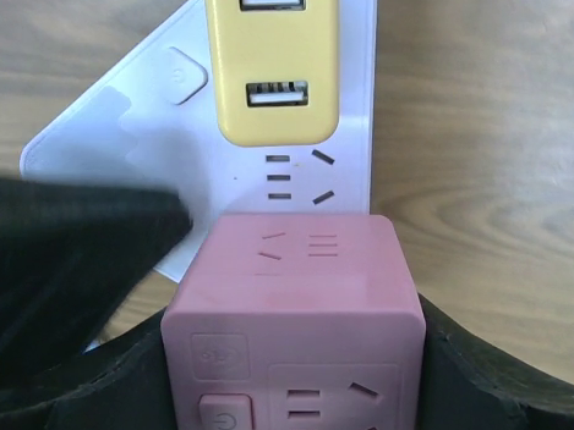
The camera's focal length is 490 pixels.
1. What's the distance from my viewpoint to the surface at (163, 352)?
Relative to the camera, the surface at (163, 352) sits at a depth of 4.3 inches.
2. Which one is farther, camera-wise: the surface at (34, 284) or the surface at (103, 98)?
Of the pair the surface at (34, 284) and the surface at (103, 98), the one farther out is the surface at (103, 98).
3. The surface at (469, 343) or the surface at (343, 59), which one's closer?
Depth-wise, of the surface at (343, 59) and the surface at (469, 343), the nearer is the surface at (469, 343).
4. Compute the depth of the surface at (371, 17) in camera coordinates.
In this image, the depth of the surface at (371, 17) is roughly 5.3 inches.
